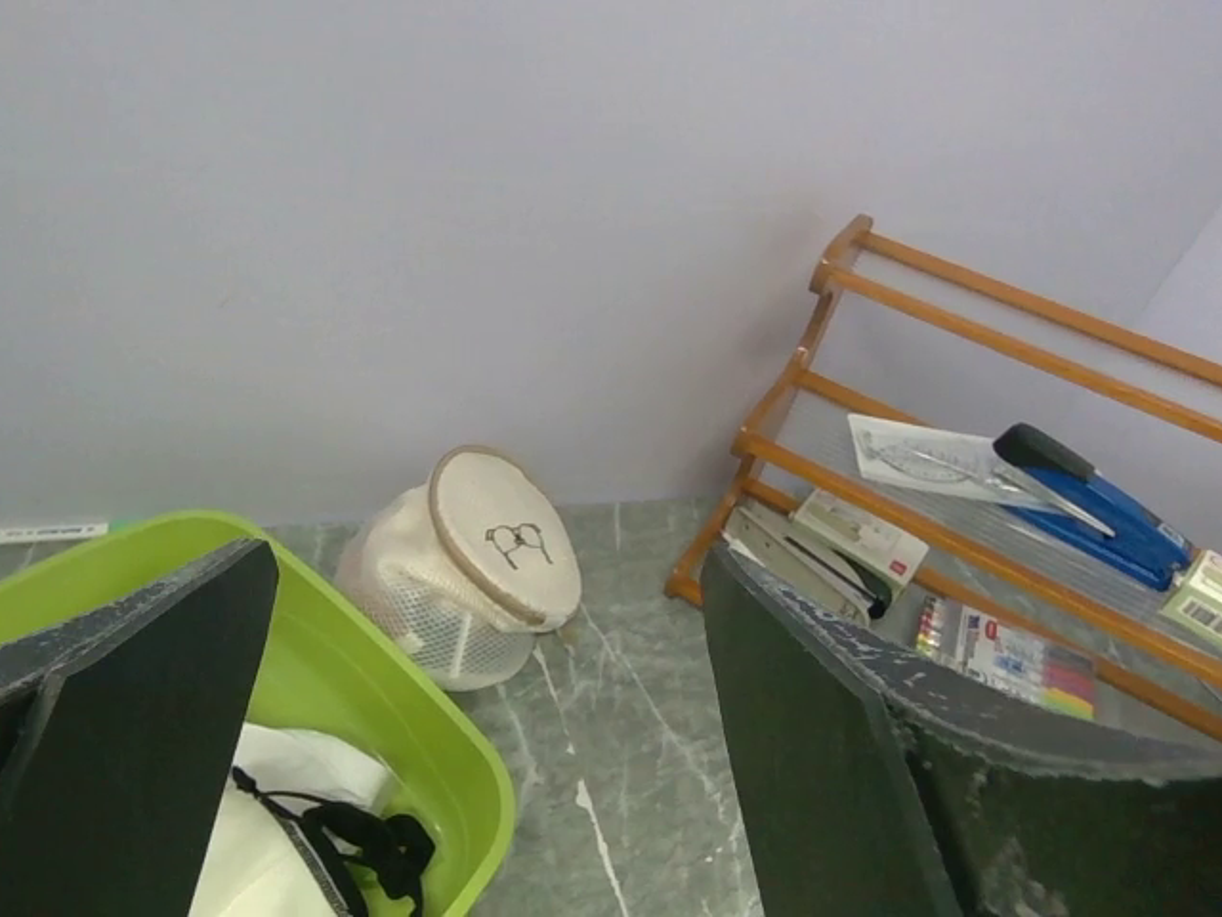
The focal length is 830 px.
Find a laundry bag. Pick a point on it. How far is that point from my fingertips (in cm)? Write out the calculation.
Where the fingertips would meet: pixel (485, 561), depth ~ 14.9 cm
Laundry bag: pixel (457, 572), depth ~ 57.9 cm
Ahead = object depth - fingertip depth = 57.9 - 14.9 = 43.0 cm
Right of the fingertips ~ -3.7 cm
Down from the fingertips ~ 5.8 cm
Straight-line distance = sqrt(ahead**2 + right**2 + down**2) = sqrt(43.0**2 + (-3.7)**2 + 5.8**2) = 43.5 cm
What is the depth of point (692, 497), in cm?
83.2
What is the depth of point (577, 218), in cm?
60.5
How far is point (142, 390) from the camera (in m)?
0.61
